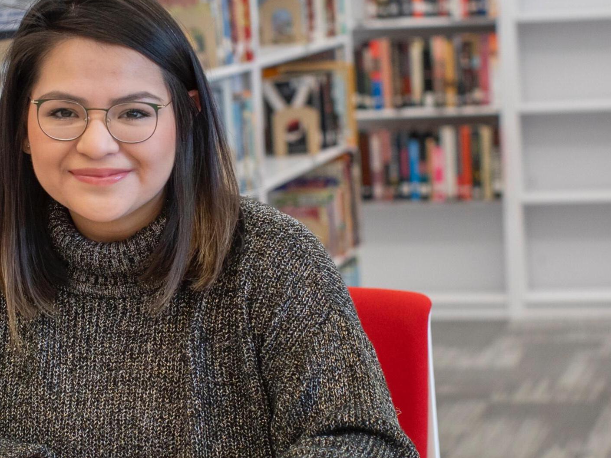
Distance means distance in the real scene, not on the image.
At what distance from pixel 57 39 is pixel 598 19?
13.2 feet

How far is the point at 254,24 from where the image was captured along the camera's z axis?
12.4ft

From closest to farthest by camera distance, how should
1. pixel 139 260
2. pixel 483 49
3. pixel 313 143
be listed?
pixel 139 260 < pixel 313 143 < pixel 483 49

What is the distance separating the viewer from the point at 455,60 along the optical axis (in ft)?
17.0

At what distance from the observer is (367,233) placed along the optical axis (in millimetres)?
5589

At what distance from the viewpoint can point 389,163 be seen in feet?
17.4

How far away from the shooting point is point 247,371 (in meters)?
1.40

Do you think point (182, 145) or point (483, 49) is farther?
point (483, 49)

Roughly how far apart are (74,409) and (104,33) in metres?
0.34

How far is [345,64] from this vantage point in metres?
4.24

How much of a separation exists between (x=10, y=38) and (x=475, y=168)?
296 centimetres

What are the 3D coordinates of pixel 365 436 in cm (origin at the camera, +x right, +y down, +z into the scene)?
(5, 17, 131)

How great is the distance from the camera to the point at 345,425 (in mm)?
1310

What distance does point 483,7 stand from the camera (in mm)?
5123

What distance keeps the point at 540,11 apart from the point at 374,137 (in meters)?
0.67

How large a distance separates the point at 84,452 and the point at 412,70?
394cm

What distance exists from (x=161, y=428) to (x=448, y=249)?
423 cm

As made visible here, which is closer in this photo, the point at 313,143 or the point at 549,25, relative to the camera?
the point at 313,143

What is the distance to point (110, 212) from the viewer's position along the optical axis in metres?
1.34

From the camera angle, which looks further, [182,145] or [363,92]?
[363,92]

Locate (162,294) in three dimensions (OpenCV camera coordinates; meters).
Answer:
(-0.13, 0.06, 1.38)

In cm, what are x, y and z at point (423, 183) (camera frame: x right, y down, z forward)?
(39, -15, 531)

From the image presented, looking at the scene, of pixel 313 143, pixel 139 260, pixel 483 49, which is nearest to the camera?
pixel 139 260
